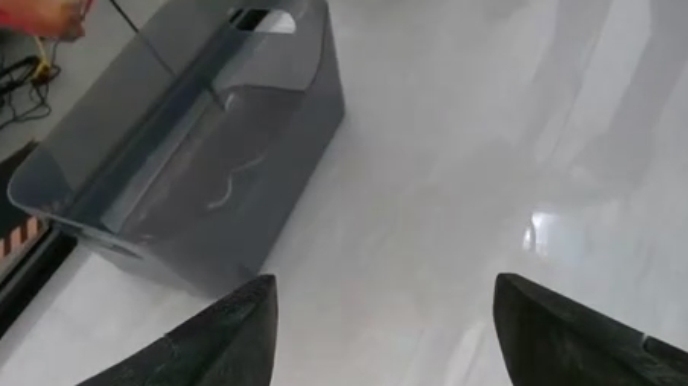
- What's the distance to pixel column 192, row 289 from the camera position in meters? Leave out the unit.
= 0.286
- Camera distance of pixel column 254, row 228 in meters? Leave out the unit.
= 0.285
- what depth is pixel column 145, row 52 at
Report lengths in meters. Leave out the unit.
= 0.356
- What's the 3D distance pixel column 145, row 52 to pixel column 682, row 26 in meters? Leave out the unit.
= 0.369
